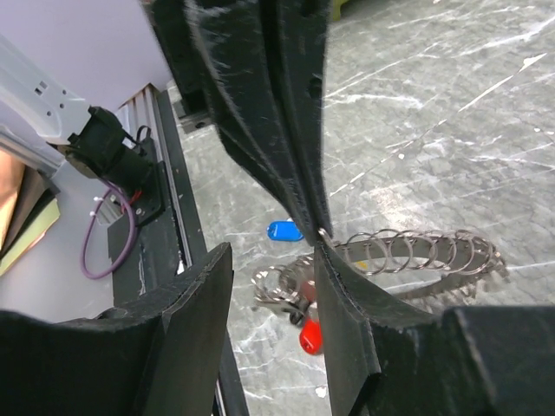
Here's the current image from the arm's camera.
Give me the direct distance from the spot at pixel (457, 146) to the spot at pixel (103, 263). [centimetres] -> 50.5
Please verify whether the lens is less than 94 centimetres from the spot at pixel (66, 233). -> Yes.
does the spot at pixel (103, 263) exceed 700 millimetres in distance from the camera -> No.
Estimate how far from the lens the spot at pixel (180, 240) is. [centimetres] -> 46.8
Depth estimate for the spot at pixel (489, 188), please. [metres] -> 0.305
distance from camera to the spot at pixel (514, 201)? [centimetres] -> 29.0
